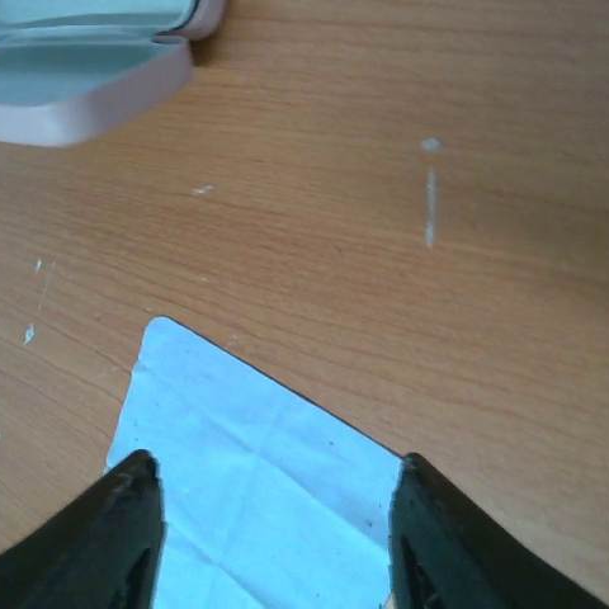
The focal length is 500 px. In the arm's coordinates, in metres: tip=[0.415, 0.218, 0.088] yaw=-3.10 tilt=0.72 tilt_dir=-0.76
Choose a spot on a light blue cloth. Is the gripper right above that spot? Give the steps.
Light blue cloth: at (277, 491)
Going straight down, the gripper lands at: (403, 404)
Gap right in the image: about -0.049 m
Gap up in the image: about -0.038 m
Image right, in the arm's axes = (cos(yaw), sin(yaw)) = (cos(-3.10), sin(-3.10)) = (-0.999, -0.042)
Image up, in the arm's axes = (-sin(yaw), cos(yaw)) = (0.042, -0.999)
Move = gap right * image right + gap up * image up = -0.049 * (-0.999, -0.042) + (-0.038) * (0.042, -0.999) = (0.047, 0.040) m
Target = tip + move = (0.415, 0.218) + (0.047, 0.040) = (0.462, 0.258) m
Length of the move = sqrt(0.047^2 + 0.040^2) = 0.062 m
Lined up (within 0.02 m)? 0.062 >= 0.02, so no
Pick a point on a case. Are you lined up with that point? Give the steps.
Case: at (65, 69)
Going straight down, the gripper lands at: (403, 404)
Gap right in the image: about -0.135 m
Gap up in the image: about 0.134 m
Image right, in the arm's axes = (cos(yaw), sin(yaw)) = (cos(-3.10), sin(-3.10)) = (-0.999, -0.042)
Image up, in the arm's axes = (-sin(yaw), cos(yaw)) = (0.042, -0.999)
Move = gap right * image right + gap up * image up = -0.135 * (-0.999, -0.042) + 0.134 * (0.042, -0.999) = (0.140, -0.128) m
Target = tip + move = (0.415, 0.218) + (0.140, -0.128) = (0.555, 0.090) m
Length of the move = sqrt(0.140^2 + (-0.128)^2) = 0.190 m
Lined up (within 0.02 m)? 0.190 >= 0.02, so no
